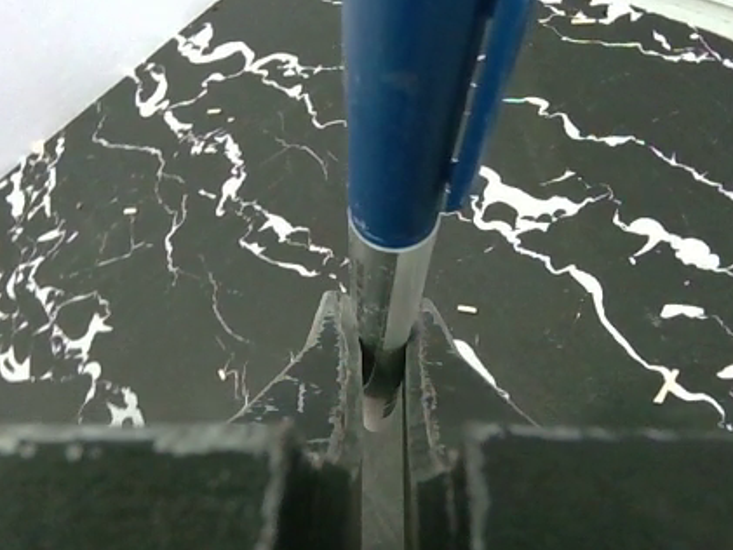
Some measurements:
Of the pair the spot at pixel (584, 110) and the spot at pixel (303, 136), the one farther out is the spot at pixel (303, 136).
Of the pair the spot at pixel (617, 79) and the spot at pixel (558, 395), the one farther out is the spot at pixel (617, 79).
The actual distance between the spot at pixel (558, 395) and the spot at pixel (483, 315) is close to 3.5 cm.
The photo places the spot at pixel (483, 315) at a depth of 21.4 cm.
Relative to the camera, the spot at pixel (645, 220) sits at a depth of 20.8 cm.
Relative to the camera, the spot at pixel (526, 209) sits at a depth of 22.8 cm.
